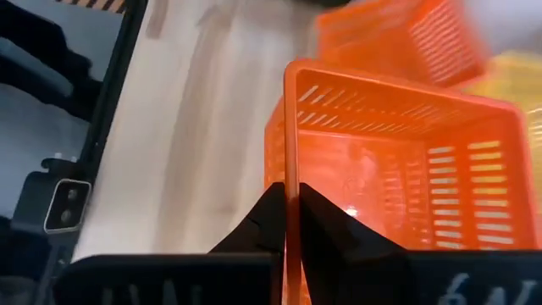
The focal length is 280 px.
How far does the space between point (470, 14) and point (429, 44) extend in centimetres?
10.0

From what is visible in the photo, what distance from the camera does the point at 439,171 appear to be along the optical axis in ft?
0.63

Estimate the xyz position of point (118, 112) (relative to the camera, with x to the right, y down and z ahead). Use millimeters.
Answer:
(-153, -41, 282)

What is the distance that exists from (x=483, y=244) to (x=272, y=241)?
0.555 ft

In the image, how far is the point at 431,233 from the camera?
190 millimetres

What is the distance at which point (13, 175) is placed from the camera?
26.1 centimetres

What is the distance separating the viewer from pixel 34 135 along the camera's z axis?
26.9 cm

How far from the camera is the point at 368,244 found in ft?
0.20

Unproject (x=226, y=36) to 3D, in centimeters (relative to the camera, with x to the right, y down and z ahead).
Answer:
(-4.7, -12.9, 30.8)

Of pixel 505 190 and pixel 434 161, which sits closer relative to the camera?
pixel 505 190

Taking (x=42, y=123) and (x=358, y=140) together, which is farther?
(x=42, y=123)

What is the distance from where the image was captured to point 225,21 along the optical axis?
31.2 centimetres

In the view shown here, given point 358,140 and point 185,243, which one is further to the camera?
point 185,243

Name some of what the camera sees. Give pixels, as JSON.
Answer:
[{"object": "orange mesh basket", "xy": [382, 169]}]

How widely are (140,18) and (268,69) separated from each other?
152 mm

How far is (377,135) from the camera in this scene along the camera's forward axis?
18.8 cm

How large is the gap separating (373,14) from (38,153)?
0.37 meters

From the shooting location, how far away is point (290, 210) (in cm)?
9.3
